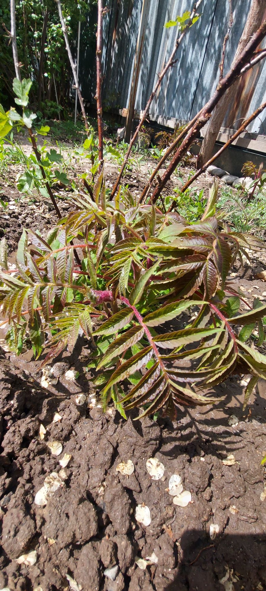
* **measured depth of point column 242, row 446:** 44cm
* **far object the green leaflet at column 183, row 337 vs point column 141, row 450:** point column 141, row 450
